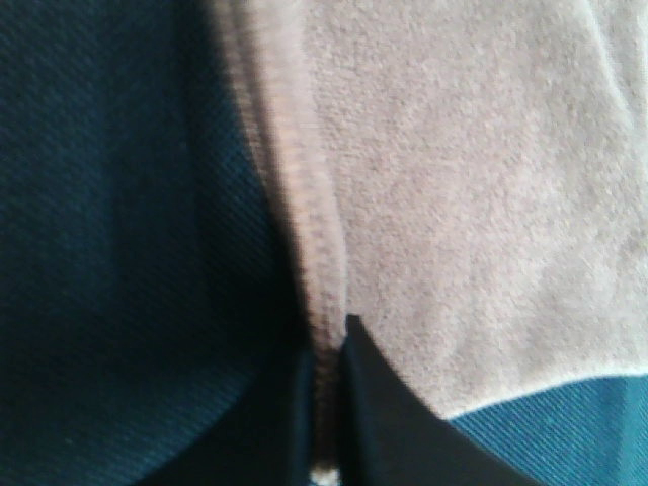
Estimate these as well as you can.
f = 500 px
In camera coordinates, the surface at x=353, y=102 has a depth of 11.9 cm.
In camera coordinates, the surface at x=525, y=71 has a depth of 14.5 cm.
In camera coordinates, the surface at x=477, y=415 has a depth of 15.1 cm.
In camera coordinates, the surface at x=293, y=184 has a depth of 11.2 cm.
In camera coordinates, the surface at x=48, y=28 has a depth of 8.8 cm.
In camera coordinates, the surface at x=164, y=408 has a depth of 10.4 cm.
